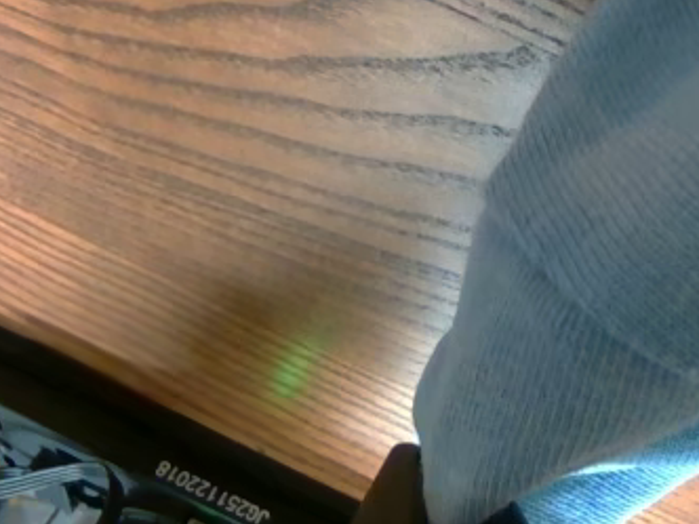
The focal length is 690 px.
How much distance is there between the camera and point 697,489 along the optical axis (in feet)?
0.59

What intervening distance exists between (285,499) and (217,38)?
185 millimetres

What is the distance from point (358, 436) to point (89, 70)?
141mm

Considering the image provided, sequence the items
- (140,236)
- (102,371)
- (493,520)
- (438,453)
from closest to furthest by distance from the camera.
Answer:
(493,520), (438,453), (140,236), (102,371)

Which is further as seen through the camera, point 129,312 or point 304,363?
point 129,312

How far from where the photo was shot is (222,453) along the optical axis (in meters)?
0.28

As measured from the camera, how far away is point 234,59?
0.504 feet

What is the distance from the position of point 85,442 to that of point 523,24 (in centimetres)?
22.8

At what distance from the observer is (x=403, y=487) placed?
0.08 meters

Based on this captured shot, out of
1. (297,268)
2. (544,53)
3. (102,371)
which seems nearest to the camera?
(544,53)

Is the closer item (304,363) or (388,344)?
(388,344)

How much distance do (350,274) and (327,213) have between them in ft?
0.07

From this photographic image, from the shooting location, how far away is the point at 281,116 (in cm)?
15.8

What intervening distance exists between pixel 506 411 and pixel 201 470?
0.640ft

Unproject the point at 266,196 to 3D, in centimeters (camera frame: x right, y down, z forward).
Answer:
(-2.0, -1.7, 17.8)

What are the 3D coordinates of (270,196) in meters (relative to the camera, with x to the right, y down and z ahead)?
(-0.019, -0.017, 0.178)

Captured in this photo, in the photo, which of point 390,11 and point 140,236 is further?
point 140,236

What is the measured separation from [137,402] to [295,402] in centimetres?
8.2

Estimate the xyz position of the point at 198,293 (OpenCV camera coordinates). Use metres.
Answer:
(-0.046, 0.010, 0.221)

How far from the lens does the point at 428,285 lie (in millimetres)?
174

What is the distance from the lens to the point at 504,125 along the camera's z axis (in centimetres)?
13.4

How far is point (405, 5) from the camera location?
0.416 feet

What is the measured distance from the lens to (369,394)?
21.8 cm
